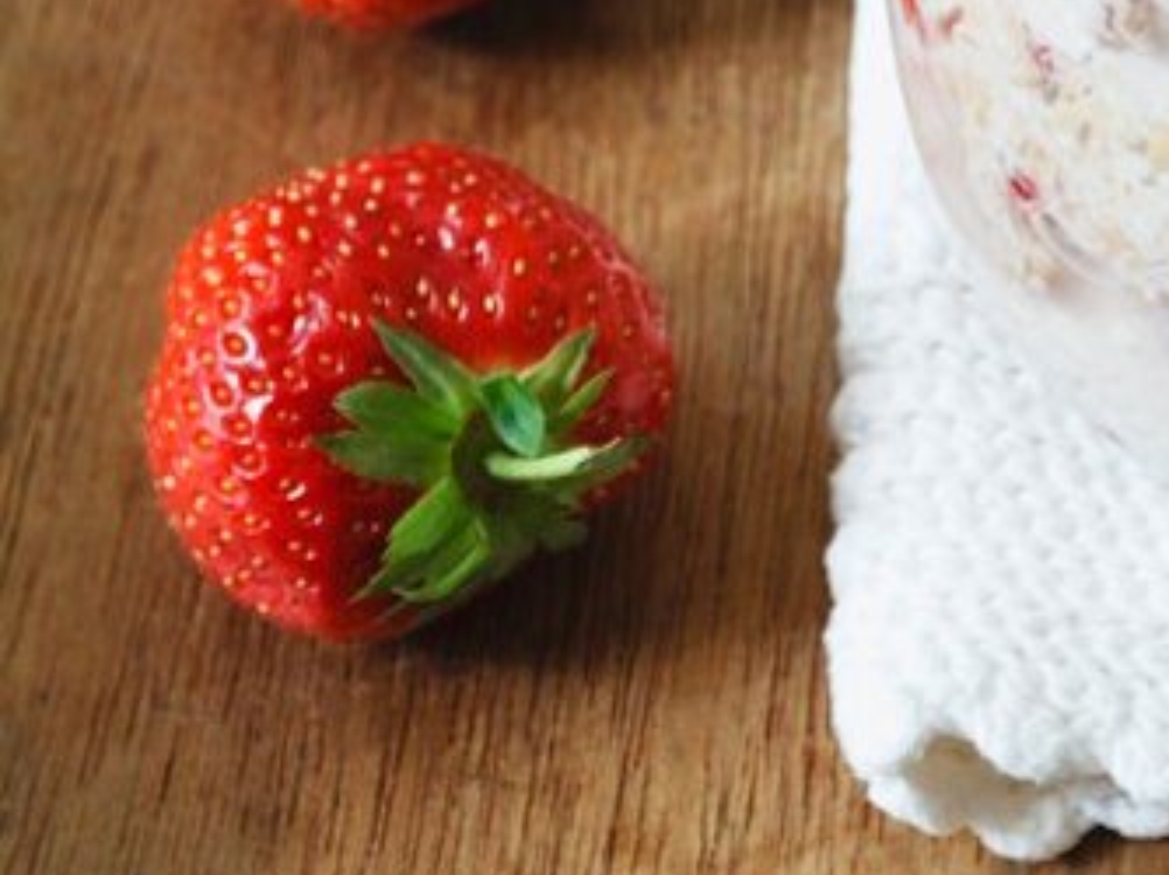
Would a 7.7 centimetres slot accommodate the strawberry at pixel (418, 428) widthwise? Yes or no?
yes

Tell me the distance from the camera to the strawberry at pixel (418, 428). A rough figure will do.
about 49 centimetres

